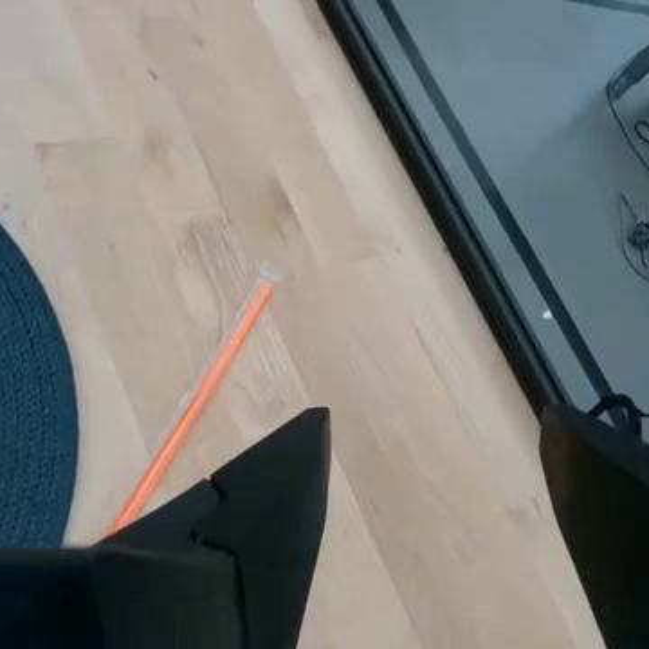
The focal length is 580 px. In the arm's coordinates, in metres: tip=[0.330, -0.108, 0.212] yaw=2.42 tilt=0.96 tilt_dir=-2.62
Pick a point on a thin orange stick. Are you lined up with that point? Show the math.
Thin orange stick: pixel (264, 287)
Where the gripper would land if it went straight down: (209, 571)
Gap right in the picture ≈ 0.008 m
Gap up in the picture ≈ 0.163 m
Picture right, in the arm's axes = (cos(yaw), sin(yaw)) = (cos(2.42), sin(2.42)) = (-0.751, 0.661)
Picture up, in the arm's axes = (-sin(yaw), cos(yaw)) = (-0.661, -0.751)
Move = gap right × picture right + gap up × picture up = 0.008 × (-0.751, 0.661) + 0.163 × (-0.661, -0.751) = (-0.114, -0.117) m
Target = tip + move = (0.330, -0.108) + (-0.114, -0.117) = (0.216, -0.225) m
Length of the move = √((-0.114)² + (-0.117)²) = 0.163 m
Lined up (within 0.02 m)? 0.163 ≥ 0.02, so no
